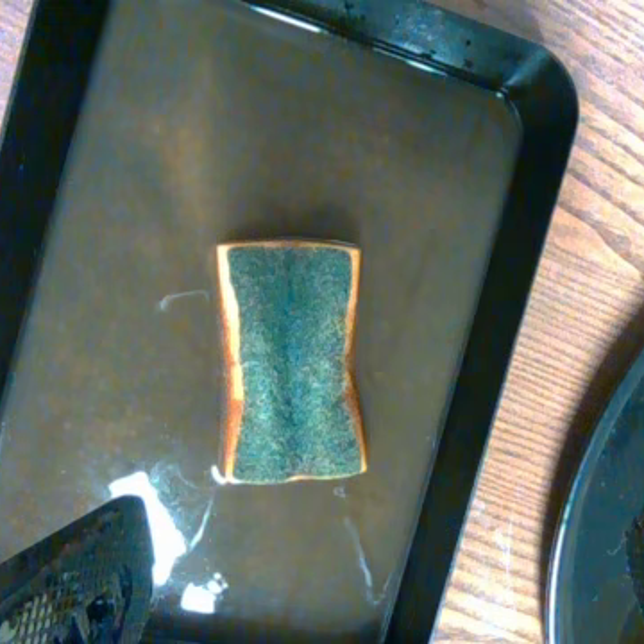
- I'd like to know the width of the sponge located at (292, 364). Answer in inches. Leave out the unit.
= 2.0
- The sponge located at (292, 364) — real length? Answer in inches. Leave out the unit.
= 3.7
